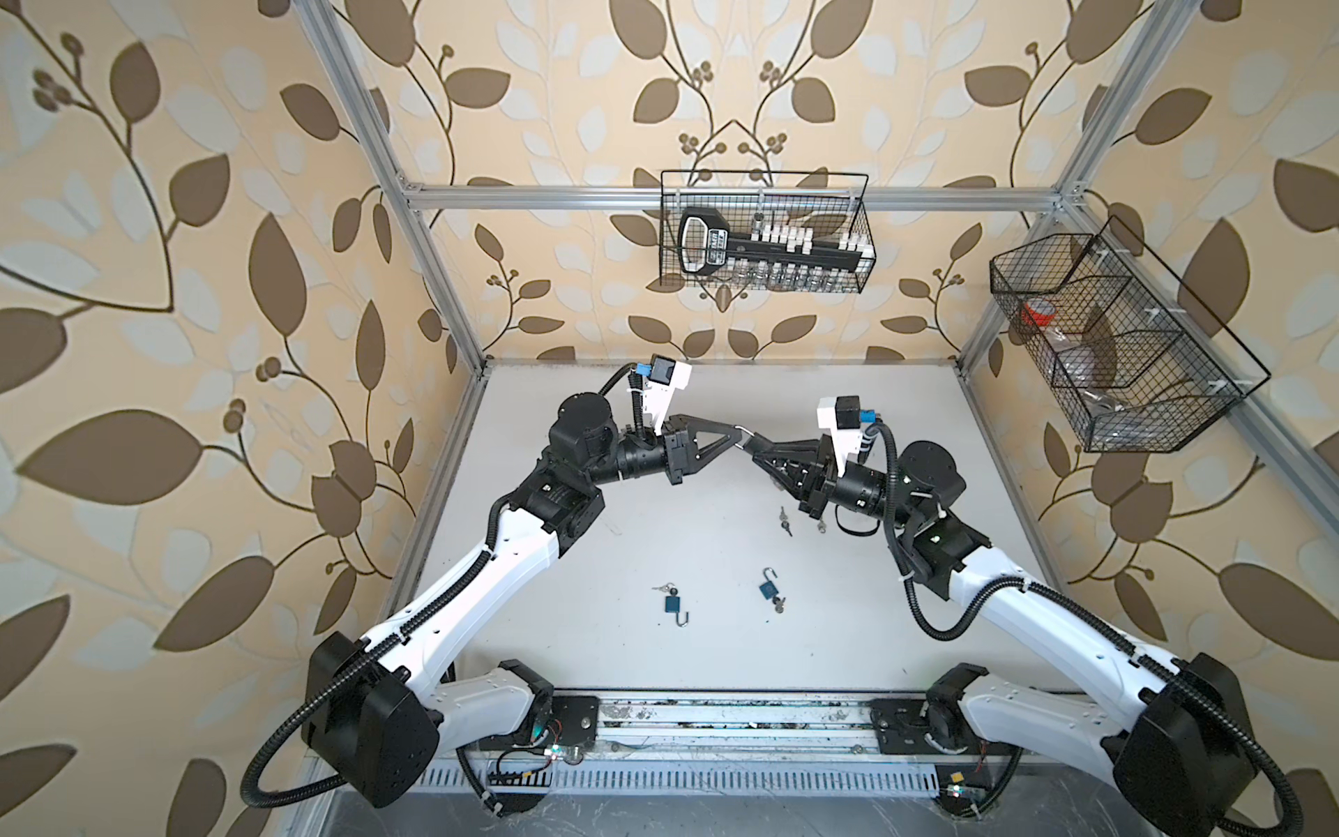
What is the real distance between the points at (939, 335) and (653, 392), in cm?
88.5
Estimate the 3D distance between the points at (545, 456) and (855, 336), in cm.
87.5
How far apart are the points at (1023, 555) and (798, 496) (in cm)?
56.6
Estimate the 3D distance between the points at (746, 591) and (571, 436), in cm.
50.6
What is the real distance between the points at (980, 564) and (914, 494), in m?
0.103
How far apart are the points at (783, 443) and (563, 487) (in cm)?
27.6
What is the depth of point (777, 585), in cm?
89.6
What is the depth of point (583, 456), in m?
0.546
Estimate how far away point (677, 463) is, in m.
0.584
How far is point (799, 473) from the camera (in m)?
0.636
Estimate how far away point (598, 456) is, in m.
0.564
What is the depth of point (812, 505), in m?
0.620
